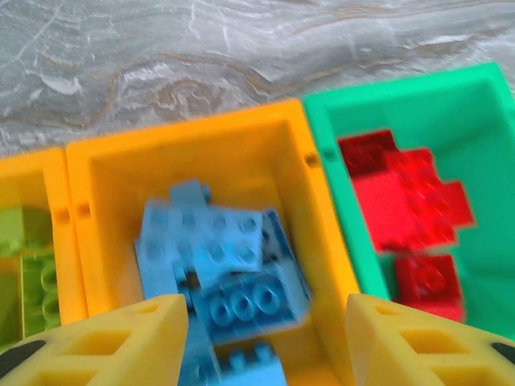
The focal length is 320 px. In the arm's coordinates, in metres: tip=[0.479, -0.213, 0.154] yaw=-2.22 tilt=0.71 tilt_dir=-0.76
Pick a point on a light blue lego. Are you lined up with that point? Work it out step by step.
Light blue lego: pixel (249, 305)
Going straight down, the gripper lands at: (251, 296)
Offset right in the image ≈ -0.001 m
Offset up in the image ≈ -0.004 m
Image right, in the arm's axes = (cos(yaw), sin(yaw)) = (cos(-2.22), sin(-2.22)) = (-0.605, -0.797)
Image up, in the arm's axes = (-sin(yaw), cos(yaw)) = (0.797, -0.605)
Move = offset right × image right + offset up × image up = -0.001 × (-0.605, -0.797) + (-0.004) × (0.797, -0.605) = (-0.003, 0.003) m
New position = tip + move = (0.479, -0.213) + (-0.003, 0.003) = (0.476, -0.210) m
Length of the move = √((-0.003)² + 0.003²) = 0.004 m
Lined up (within 0.02 m)? 0.004 < 0.02, so yes
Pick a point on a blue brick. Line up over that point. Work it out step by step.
Blue brick: pixel (187, 193)
Going straight down, the gripper lands at: (251, 296)
Offset right in the image ≈ -0.040 m
Offset up in the image ≈ 0.061 m
Image right, in the arm's axes = (cos(yaw), sin(yaw)) = (cos(-2.22), sin(-2.22)) = (-0.605, -0.797)
Image up, in the arm's axes = (-sin(yaw), cos(yaw)) = (0.797, -0.605)
Move = offset right × image right + offset up × image up = -0.040 × (-0.605, -0.797) + 0.061 × (0.797, -0.605) = (0.073, -0.005) m
New position = tip + move = (0.479, -0.213) + (0.073, -0.005) = (0.552, -0.218) m
Length of the move = √(0.073² + (-0.005)²) = 0.073 m
Lined up to begin with (within 0.02 m)? 0.073 ≥ 0.02, so no
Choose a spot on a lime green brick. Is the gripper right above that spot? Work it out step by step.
Lime green brick: pixel (26, 227)
Going straight down, the gripper lands at: (251, 296)
Offset right in the image ≈ -0.132 m
Offset up in the image ≈ 0.039 m
Image right, in the arm's axes = (cos(yaw), sin(yaw)) = (cos(-2.22), sin(-2.22)) = (-0.605, -0.797)
Image up, in the arm's axes = (-sin(yaw), cos(yaw)) = (0.797, -0.605)
Move = offset right × image right + offset up × image up = -0.132 × (-0.605, -0.797) + 0.039 × (0.797, -0.605) = (0.111, 0.082) m
New position = tip + move = (0.479, -0.213) + (0.111, 0.082) = (0.590, -0.131) m
Length of the move = √(0.111² + 0.082²) = 0.138 m
Lined up (within 0.02 m)? 0.138 ≥ 0.02, so no
